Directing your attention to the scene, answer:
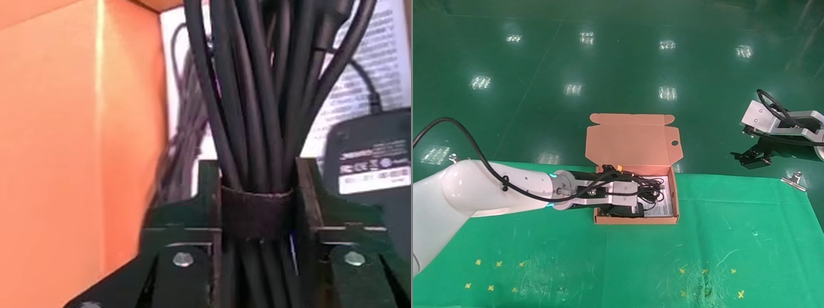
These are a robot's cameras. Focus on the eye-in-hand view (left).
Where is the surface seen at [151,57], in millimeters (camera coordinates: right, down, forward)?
(-30, -54, 352)

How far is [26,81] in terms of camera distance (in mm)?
362

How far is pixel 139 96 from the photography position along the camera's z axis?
343 millimetres

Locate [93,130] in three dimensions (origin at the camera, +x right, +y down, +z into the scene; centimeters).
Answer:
(-5.8, -1.2, 32.7)

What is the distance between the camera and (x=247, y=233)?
153 millimetres

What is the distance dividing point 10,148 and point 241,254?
0.24 metres

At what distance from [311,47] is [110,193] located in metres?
0.19

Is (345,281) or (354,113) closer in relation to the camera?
(345,281)

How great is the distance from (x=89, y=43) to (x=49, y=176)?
7.5 cm

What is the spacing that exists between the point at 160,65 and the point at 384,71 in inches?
5.24

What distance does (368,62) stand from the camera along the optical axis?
11.07 inches

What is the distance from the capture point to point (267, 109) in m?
0.15

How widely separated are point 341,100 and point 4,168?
0.20m

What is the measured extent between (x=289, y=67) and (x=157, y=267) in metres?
0.06

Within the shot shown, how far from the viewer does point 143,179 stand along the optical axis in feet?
1.11

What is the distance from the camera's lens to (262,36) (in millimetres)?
147

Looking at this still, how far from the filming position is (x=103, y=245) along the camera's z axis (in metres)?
0.32

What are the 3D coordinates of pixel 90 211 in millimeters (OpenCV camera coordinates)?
(-59, 30, 322)

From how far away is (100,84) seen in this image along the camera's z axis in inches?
12.89
